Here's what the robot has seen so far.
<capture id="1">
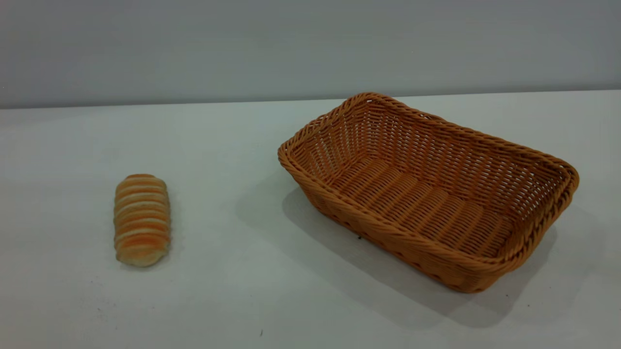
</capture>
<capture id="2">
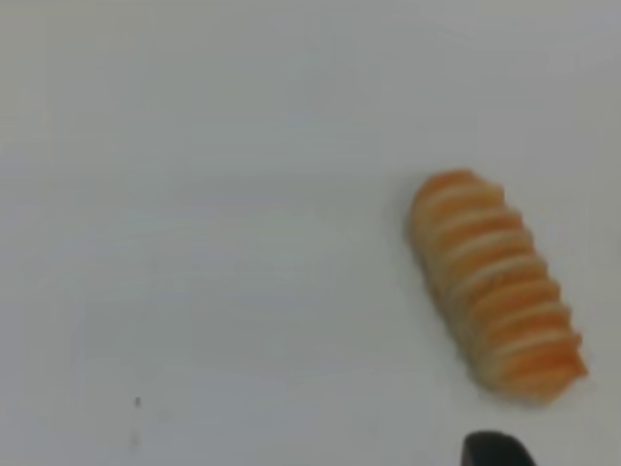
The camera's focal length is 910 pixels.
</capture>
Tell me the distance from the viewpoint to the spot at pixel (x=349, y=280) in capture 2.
545 mm

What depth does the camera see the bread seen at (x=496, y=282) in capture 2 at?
506 mm

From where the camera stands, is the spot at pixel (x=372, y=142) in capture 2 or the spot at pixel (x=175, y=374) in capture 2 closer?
the spot at pixel (x=175, y=374) in capture 2

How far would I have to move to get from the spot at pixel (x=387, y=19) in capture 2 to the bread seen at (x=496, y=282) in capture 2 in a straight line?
235 mm

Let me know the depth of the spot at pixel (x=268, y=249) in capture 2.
553 mm

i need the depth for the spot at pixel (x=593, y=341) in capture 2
530 mm

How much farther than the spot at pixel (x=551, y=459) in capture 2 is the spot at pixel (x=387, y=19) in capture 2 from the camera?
162 mm

